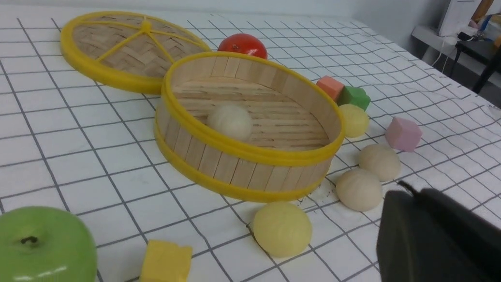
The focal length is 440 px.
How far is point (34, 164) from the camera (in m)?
0.410
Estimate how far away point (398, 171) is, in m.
0.551
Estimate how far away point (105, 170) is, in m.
0.432
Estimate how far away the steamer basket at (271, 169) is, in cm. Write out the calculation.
True size ≈ 19.5 cm
Edge pixels: (160, 102), (334, 154)
Apparent size = √((334 - 160)² + (154 - 102)²) = 182 px
Depth = focal length × true size / apparent size = 440 × 19.5 / 182 = 47.1 cm
